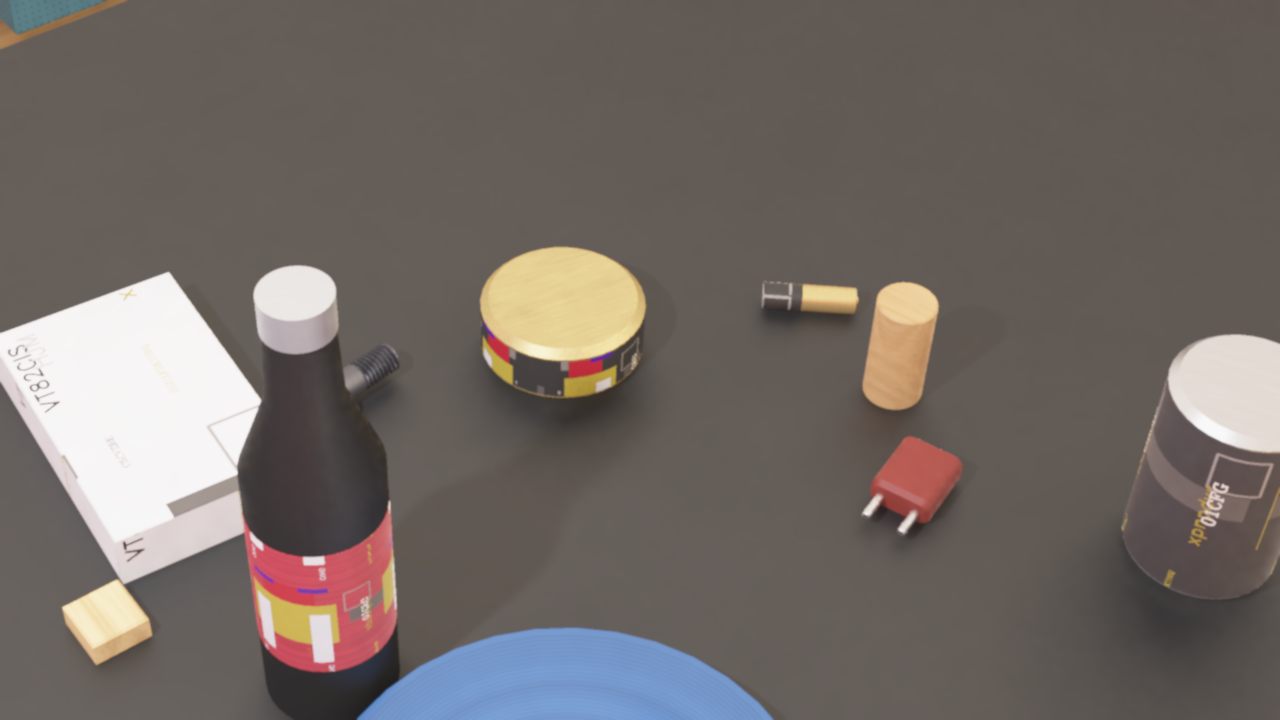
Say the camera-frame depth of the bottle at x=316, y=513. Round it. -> 32 in.
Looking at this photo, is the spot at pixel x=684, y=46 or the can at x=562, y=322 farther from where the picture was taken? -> The spot at pixel x=684, y=46.
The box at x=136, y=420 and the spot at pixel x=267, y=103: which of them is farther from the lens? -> The spot at pixel x=267, y=103.
